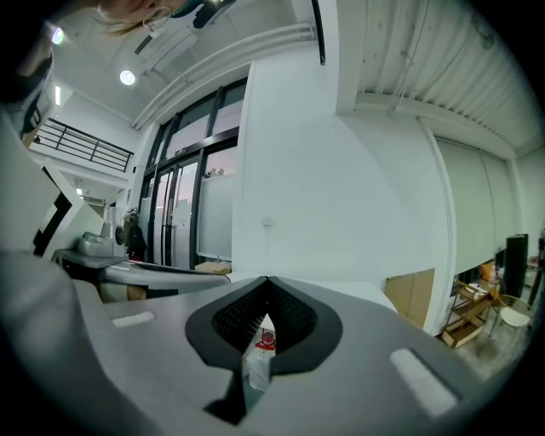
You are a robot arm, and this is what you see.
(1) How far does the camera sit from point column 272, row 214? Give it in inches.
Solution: 46.3 inches
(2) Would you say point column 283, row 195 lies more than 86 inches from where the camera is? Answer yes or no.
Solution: no
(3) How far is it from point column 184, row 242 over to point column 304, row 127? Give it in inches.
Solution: 96.3 inches
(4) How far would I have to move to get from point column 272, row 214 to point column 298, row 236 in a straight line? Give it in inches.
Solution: 12.0 inches
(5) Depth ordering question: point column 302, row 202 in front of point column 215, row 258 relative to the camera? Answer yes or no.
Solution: yes
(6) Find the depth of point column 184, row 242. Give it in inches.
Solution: 77.0 inches
